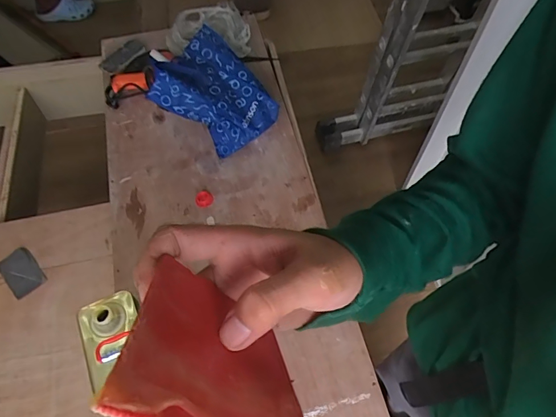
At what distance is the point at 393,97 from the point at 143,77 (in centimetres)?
88.6

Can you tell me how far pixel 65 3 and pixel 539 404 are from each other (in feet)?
6.686

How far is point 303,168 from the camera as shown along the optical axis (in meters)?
1.031

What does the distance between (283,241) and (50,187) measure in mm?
1488

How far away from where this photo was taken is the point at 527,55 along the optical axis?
272 millimetres

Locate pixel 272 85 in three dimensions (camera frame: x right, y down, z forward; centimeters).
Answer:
(-1.8, -36.3, 121.0)

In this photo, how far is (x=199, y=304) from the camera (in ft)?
0.641

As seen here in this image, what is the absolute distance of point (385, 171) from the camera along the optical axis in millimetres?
1611

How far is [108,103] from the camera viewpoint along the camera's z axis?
1100 mm

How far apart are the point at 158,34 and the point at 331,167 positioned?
2.601ft

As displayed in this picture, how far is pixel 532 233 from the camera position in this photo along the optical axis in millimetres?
289

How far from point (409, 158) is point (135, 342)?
5.249 ft

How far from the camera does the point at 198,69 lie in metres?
0.997

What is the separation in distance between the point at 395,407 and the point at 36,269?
82.5cm

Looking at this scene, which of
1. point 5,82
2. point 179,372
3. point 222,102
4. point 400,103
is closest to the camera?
point 179,372

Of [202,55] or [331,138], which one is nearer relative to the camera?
[202,55]

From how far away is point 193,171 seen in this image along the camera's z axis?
1024mm

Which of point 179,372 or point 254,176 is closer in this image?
point 179,372

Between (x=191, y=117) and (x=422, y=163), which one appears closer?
(x=191, y=117)

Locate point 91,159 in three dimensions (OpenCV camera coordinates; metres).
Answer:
(-0.735, -0.194, 1.614)

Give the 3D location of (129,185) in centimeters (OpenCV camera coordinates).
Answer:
(-37.2, -5.8, 102.4)

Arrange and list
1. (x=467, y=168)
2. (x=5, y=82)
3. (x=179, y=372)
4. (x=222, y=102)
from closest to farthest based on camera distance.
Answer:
(x=179, y=372) → (x=467, y=168) → (x=222, y=102) → (x=5, y=82)

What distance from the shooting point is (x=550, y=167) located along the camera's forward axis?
0.809 feet
